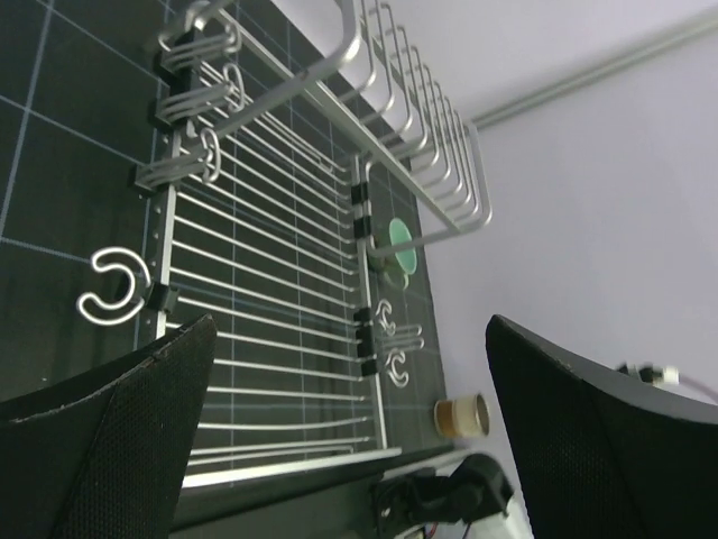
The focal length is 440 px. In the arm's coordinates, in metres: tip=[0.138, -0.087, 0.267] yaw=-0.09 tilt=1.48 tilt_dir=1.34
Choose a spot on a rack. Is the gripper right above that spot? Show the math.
Rack: pixel (252, 202)
Going straight down, the gripper lands at: (2, 418)
Offset right in the picture: about 0.166 m
Offset up in the picture: about 0.278 m
Picture right, in the arm's axes = (cos(yaw), sin(yaw)) = (cos(-0.09), sin(-0.09)) = (0.996, -0.090)
Picture up, in the arm's axes = (-sin(yaw), cos(yaw)) = (0.090, 0.996)
Move = offset right * picture right + offset up * picture up = 0.166 * (0.996, -0.090) + 0.278 * (0.090, 0.996) = (0.190, 0.262) m
Goal = tip + move = (0.138, -0.087) + (0.190, 0.262) = (0.328, 0.175) m
Length of the move = sqrt(0.190^2 + 0.262^2) = 0.324 m
Lined up (within 0.02 m)? 0.324 >= 0.02, so no
